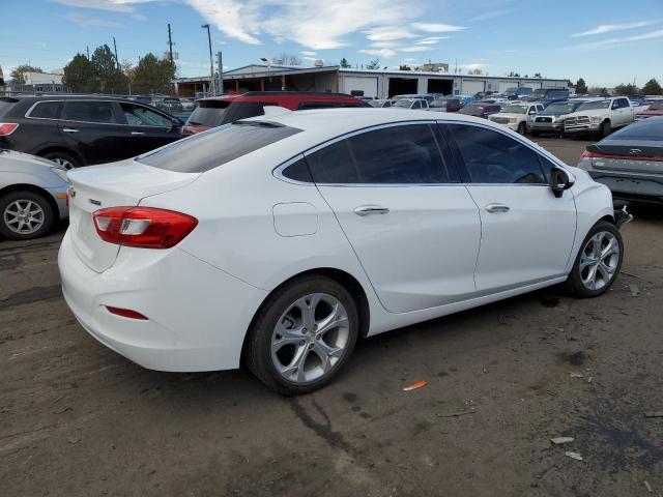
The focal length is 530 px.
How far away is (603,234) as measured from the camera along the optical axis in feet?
15.3

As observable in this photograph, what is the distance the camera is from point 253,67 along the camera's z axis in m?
57.7

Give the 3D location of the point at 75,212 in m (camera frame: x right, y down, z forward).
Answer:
(-1.55, -0.22, 3.19)

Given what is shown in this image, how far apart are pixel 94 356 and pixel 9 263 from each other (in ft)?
8.97

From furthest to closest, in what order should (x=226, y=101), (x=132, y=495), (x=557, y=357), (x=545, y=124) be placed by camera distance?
(x=545, y=124) > (x=226, y=101) > (x=557, y=357) > (x=132, y=495)

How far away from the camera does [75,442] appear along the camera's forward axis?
104 inches

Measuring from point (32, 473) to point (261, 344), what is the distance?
3.93ft

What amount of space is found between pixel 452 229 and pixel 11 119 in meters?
7.46

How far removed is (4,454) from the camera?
101 inches

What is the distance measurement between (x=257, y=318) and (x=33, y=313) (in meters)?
2.44

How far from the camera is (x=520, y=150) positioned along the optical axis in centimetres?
404

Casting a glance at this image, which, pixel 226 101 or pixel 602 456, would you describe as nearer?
pixel 602 456

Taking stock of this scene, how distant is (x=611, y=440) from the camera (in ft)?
8.93

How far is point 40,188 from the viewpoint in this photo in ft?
20.7

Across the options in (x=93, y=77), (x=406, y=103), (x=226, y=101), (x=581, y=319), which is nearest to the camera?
(x=581, y=319)

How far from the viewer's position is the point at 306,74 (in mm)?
49625

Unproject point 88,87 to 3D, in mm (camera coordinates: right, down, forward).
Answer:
(-26911, -17845, 58406)

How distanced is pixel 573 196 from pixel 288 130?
8.15ft

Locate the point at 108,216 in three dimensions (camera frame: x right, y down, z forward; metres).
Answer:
(-1.14, -0.16, 2.69)

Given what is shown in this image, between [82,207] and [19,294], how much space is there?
215cm

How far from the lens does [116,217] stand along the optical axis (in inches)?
104

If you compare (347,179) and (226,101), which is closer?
(347,179)

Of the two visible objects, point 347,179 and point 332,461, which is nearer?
point 332,461
